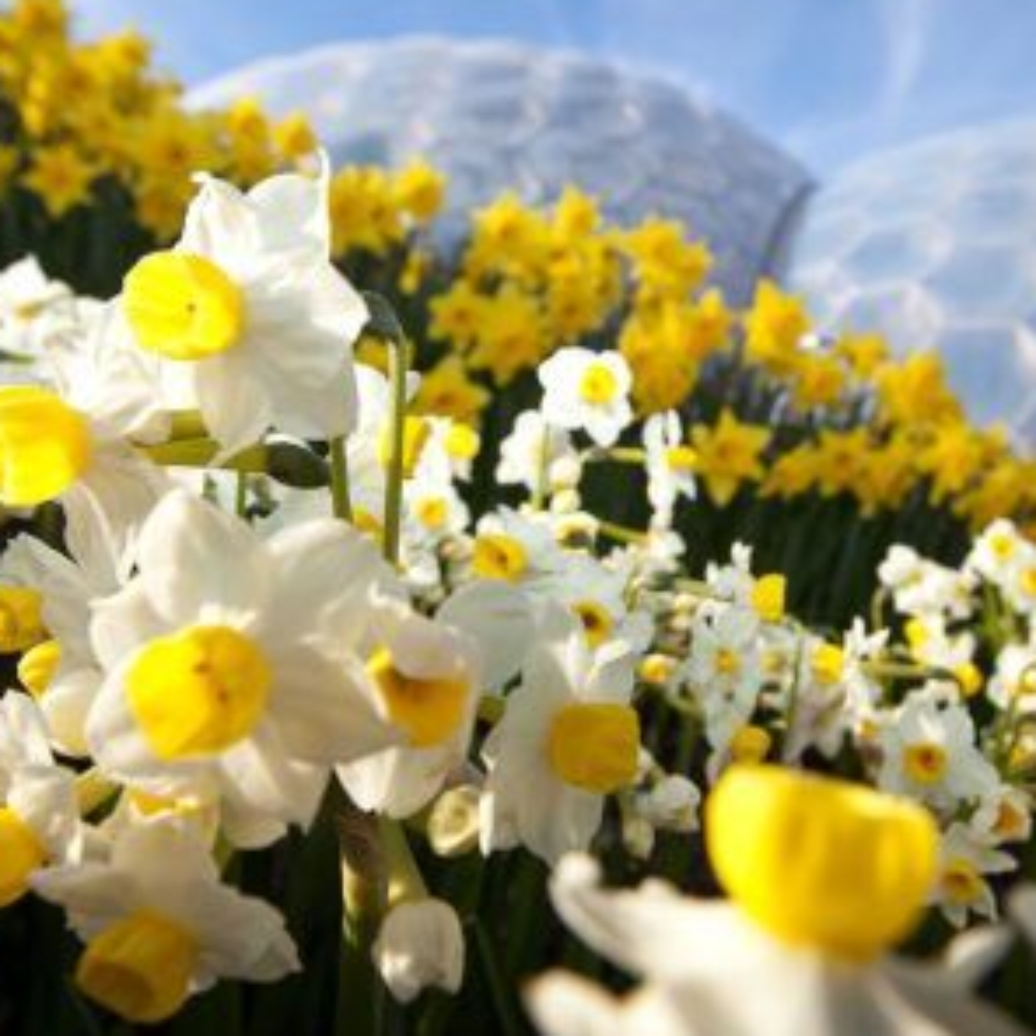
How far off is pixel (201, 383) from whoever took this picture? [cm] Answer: 21.0 cm
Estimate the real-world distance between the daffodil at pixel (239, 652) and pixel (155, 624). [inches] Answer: 0.6 in
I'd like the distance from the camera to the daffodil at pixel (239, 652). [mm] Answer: 200 mm
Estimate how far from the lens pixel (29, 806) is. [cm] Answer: 21.0 cm
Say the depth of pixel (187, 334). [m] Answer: 0.211 m
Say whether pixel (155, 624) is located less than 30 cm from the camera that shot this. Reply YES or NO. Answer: YES
